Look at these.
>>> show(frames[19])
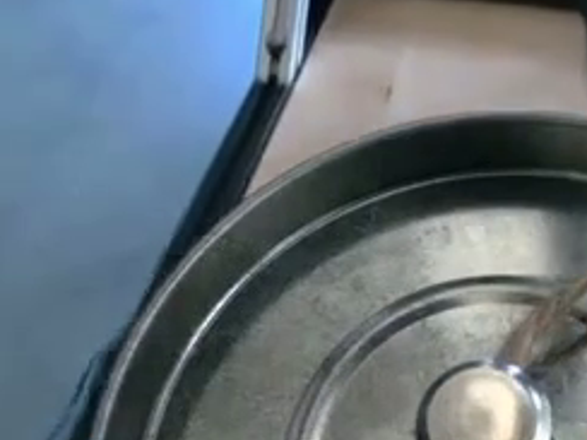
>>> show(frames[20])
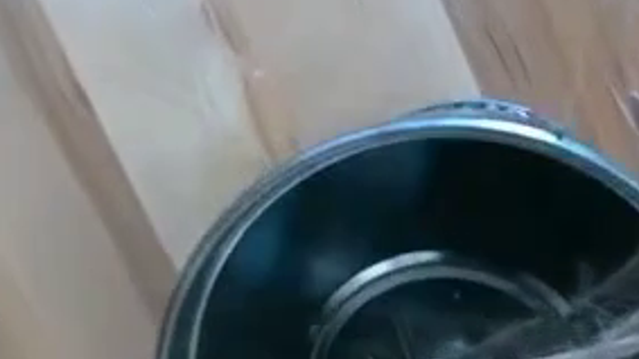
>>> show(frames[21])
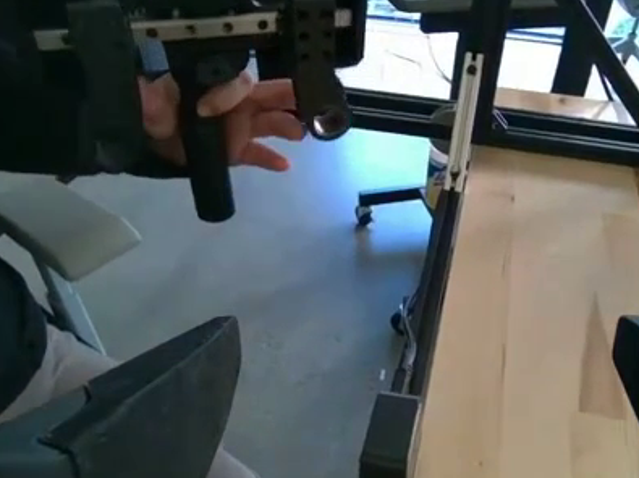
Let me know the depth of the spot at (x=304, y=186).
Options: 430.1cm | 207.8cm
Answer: 207.8cm
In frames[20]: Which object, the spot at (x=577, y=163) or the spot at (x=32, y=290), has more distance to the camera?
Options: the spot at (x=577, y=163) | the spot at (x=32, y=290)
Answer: the spot at (x=32, y=290)
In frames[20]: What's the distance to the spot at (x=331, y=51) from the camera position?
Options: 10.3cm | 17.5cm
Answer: 17.5cm
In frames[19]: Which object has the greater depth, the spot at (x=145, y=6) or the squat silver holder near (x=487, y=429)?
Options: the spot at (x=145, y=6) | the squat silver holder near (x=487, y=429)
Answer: the spot at (x=145, y=6)
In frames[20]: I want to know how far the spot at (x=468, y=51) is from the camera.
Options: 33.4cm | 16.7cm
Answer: 16.7cm
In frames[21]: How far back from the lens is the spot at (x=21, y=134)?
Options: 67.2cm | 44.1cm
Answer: 44.1cm
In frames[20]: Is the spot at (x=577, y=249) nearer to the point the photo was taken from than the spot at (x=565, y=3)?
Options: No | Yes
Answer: Yes
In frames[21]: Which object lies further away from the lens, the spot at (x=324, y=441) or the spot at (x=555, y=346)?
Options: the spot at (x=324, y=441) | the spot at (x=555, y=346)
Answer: the spot at (x=324, y=441)
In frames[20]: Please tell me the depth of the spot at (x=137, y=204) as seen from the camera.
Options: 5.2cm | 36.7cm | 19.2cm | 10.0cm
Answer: 19.2cm
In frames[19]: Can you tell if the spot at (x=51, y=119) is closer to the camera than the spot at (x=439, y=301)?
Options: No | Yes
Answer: No
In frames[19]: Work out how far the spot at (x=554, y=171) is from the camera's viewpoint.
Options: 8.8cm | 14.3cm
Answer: 8.8cm
